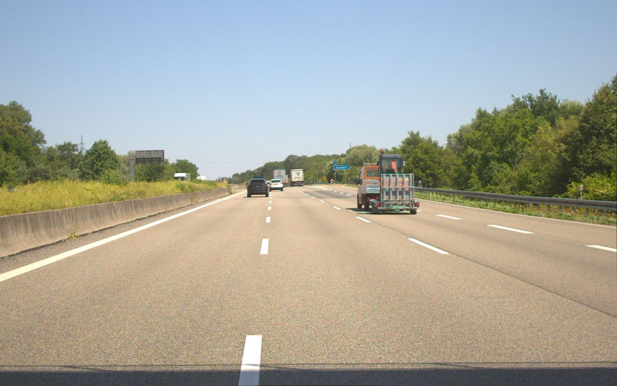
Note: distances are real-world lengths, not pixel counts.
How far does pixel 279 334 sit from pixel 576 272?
8.78 meters

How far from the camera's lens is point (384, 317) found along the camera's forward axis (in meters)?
12.3

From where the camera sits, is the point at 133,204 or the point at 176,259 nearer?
the point at 176,259

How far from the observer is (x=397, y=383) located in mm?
8348

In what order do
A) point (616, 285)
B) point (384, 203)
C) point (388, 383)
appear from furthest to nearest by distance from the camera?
point (384, 203) > point (616, 285) > point (388, 383)

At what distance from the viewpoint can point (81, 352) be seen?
9.79 meters

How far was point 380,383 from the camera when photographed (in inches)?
327

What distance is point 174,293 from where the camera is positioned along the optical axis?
48.9ft

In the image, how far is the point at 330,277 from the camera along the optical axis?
17446 mm

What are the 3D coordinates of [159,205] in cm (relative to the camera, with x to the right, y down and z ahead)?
(-628, 70, 4703)

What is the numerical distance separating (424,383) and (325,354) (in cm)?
147

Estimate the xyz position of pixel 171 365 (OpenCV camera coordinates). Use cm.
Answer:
(-112, 145, 911)

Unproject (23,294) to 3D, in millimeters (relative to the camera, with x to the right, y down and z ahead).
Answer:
(-3739, 1384, 14548)

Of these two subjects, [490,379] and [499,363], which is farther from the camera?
[499,363]

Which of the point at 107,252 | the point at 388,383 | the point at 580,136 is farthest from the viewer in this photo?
the point at 580,136

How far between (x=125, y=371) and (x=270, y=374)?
1.16 metres

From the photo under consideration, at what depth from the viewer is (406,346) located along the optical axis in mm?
10191

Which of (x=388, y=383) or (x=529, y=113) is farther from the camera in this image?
(x=529, y=113)

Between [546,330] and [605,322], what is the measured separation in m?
0.95

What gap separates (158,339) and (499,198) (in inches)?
2124

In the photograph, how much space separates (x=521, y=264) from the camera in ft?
66.6

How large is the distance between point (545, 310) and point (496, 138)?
2609 inches

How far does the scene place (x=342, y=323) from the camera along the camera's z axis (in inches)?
466
